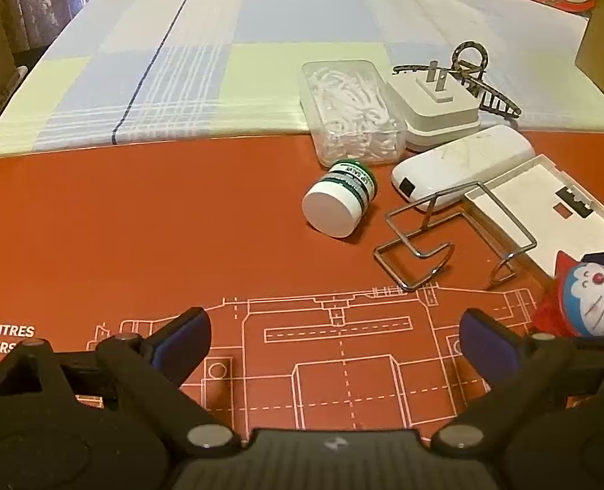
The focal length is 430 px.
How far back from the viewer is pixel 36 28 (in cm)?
125.2

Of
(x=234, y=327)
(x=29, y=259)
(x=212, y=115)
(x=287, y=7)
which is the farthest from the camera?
(x=287, y=7)

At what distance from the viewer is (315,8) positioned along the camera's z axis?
426 millimetres

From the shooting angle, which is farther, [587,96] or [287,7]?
[287,7]

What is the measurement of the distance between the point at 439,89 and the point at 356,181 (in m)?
0.112

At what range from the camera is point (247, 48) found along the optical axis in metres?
0.365

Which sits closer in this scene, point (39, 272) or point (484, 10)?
point (39, 272)

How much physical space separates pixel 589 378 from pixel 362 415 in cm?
11.0

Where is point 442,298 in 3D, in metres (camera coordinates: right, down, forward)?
(0.070, 0.028, 0.209)

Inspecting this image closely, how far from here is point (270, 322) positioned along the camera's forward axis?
0.202 m

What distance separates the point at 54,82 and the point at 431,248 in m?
0.358

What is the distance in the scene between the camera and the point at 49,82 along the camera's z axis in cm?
33.7

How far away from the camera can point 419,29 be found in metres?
0.400

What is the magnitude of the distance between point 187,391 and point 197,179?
134mm

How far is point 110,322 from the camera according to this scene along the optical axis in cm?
19.9

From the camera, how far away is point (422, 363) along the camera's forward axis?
0.614ft

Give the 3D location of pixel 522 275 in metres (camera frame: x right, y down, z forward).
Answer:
(0.120, 0.019, 0.215)

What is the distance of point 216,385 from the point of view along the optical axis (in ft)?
0.595

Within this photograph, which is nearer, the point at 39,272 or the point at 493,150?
the point at 39,272

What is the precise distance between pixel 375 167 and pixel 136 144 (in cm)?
16.7

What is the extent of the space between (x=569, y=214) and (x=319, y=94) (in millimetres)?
185

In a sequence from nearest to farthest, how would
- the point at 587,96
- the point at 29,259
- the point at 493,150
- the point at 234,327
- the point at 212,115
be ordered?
the point at 234,327
the point at 29,259
the point at 493,150
the point at 212,115
the point at 587,96

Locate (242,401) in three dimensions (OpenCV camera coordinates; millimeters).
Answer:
(-26, 68, 177)
